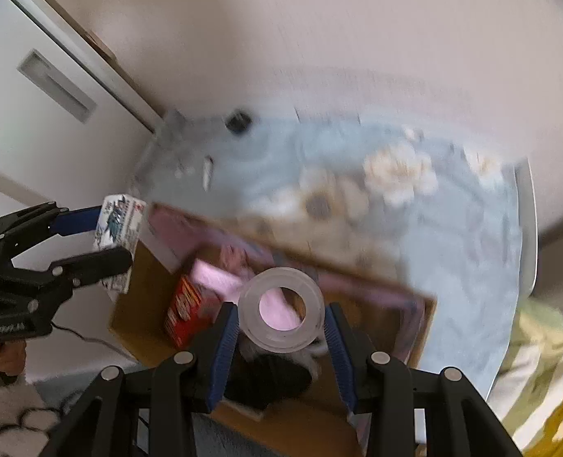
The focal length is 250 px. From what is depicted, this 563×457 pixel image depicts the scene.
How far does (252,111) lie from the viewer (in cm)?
39.0

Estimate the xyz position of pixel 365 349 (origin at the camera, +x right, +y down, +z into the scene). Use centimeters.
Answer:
(3.1, 4.4, 8.1)

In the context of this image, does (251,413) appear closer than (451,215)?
Yes

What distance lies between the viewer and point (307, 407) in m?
0.22

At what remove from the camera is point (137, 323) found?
254mm

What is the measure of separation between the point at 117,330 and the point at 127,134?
0.44 metres

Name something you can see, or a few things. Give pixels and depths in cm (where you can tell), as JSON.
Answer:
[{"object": "blue floral cloth", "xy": [422, 211], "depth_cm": 26.6}, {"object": "white stick", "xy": [208, 173]}, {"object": "box", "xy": [148, 294]}, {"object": "yellow-flowered fabric", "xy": [558, 396]}, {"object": "red packet", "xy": [187, 310]}, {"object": "white cabinet", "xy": [33, 88]}]

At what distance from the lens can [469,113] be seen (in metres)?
0.22

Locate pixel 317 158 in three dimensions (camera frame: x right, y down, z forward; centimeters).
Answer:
(4.9, -9.6, 33.3)

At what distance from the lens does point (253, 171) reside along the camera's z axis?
355mm

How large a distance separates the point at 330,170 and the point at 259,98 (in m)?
0.17

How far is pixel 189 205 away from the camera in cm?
36.9

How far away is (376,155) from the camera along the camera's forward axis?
12.01 inches

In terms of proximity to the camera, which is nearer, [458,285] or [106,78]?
[458,285]

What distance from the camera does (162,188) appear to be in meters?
0.41

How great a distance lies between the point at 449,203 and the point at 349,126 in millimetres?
172

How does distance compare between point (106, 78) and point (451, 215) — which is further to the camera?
point (106, 78)

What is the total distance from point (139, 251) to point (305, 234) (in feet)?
0.63
